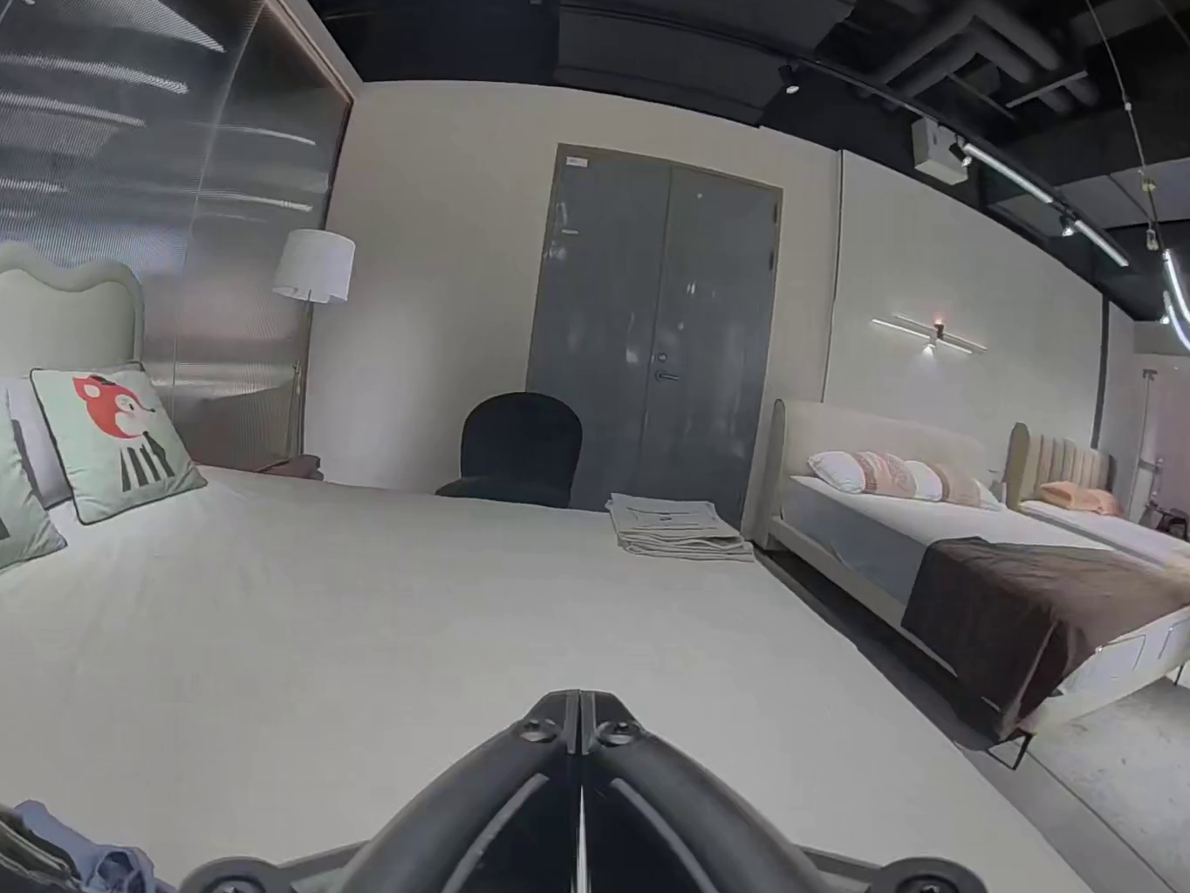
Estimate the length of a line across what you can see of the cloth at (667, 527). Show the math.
Real size ≈ 29.2 cm
Opposite edges: (613, 523), (738, 533)
Size in the image = sqrt((738 - 613)^2 + (533 - 523)^2) = 125 px
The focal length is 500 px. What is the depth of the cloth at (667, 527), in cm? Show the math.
Depth = focal length * real size / size in the image = 500 * 29.2 / 125 = 116.8 cm
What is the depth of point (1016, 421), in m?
3.122
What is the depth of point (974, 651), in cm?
118.5
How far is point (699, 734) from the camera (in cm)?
47.3
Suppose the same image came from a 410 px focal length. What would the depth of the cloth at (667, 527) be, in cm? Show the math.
Depth = focal length * real size / size in the image = 410 * 29.2 / 125 = 95.8 cm
